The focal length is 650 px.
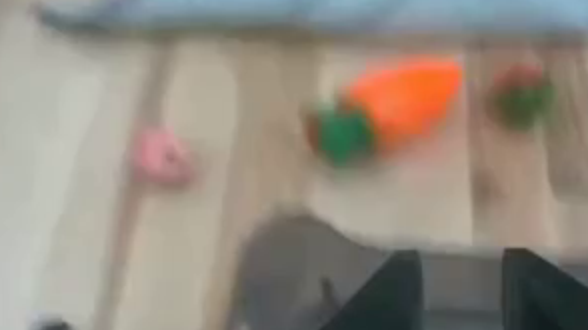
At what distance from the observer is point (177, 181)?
1.192 feet

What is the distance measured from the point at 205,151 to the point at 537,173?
0.18 m

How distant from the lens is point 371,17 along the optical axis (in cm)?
38.8

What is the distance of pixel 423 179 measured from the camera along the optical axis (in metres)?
0.35

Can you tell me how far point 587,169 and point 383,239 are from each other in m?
0.12

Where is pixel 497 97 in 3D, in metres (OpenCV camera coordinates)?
(0.117, -0.039, 0.360)

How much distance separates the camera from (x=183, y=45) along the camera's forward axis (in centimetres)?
41.5

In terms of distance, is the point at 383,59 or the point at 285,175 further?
the point at 383,59

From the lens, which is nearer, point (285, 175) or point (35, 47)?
point (285, 175)

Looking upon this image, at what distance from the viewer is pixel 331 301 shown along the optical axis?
32.0cm

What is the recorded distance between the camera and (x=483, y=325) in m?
0.30

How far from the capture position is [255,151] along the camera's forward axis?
371 mm

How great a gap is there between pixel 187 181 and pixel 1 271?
0.10 metres

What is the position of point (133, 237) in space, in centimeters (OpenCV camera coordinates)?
(-8.1, 3.7, 35.4)

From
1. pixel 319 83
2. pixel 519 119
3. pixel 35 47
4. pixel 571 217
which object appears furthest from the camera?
pixel 35 47

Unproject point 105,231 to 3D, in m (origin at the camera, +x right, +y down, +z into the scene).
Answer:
(-0.096, 0.034, 0.358)

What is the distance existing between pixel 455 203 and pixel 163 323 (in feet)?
0.52

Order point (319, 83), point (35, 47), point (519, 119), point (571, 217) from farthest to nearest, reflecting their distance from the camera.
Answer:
point (35, 47) > point (319, 83) > point (519, 119) > point (571, 217)

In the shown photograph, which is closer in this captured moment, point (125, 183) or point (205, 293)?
point (205, 293)

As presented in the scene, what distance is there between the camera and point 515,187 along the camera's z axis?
1.113ft

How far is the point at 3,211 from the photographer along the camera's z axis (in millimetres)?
371

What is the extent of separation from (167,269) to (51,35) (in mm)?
183

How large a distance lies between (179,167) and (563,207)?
0.20 meters
